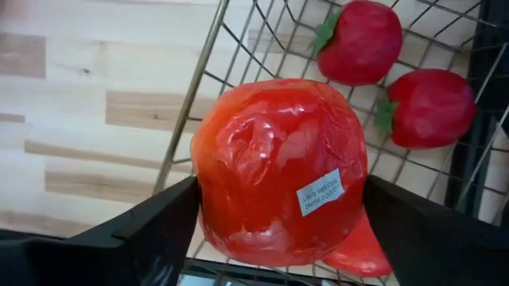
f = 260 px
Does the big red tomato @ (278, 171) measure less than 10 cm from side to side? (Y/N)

Y

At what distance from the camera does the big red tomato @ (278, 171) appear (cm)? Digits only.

8.8

